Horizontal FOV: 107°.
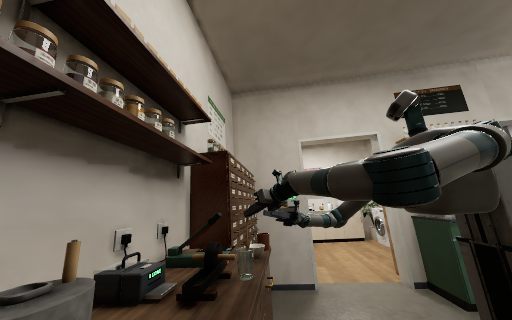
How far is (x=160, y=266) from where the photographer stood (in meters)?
0.67

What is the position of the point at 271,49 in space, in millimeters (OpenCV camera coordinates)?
(193, -1379, 2387)

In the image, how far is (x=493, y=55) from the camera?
2.76 metres

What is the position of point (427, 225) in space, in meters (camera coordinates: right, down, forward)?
(1.997, 0.763, 2.227)

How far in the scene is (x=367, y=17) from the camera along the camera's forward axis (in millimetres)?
2047

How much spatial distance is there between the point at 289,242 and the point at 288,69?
245.1 cm

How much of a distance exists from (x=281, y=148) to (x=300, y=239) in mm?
1329

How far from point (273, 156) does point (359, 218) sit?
3.73m

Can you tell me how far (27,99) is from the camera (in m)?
0.49

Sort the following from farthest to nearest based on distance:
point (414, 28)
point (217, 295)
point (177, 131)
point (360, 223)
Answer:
1. point (360, 223)
2. point (414, 28)
3. point (177, 131)
4. point (217, 295)

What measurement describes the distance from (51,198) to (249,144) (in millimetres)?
2529

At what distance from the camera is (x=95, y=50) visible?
0.77m

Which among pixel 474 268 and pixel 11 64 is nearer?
pixel 11 64

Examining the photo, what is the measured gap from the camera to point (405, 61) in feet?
9.05

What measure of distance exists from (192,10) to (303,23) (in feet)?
3.77

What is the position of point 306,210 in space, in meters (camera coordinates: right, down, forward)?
(0.711, 0.711, 2.693)

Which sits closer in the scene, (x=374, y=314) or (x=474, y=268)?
(x=474, y=268)

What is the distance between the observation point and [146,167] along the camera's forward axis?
1.02m

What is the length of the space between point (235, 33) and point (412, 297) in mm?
3552

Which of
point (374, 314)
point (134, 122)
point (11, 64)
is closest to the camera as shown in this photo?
point (11, 64)

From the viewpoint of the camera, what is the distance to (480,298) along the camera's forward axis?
723 mm

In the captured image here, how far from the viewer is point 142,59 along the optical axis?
0.82m

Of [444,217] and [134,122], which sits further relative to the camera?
[444,217]
